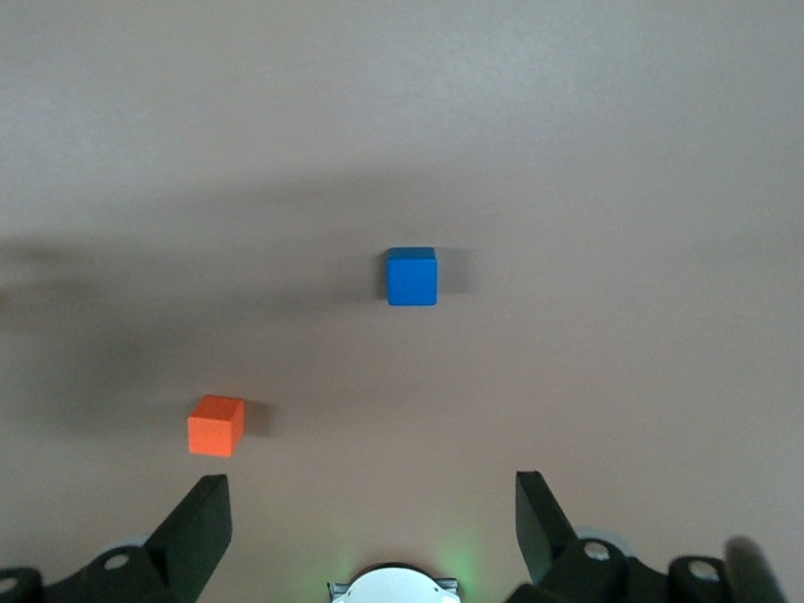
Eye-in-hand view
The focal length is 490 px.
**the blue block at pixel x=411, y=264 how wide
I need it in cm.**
4.9cm

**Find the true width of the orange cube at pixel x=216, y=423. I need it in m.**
0.061m

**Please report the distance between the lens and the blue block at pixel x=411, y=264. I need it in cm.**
48.5cm

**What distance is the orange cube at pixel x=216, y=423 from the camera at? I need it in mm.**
555mm

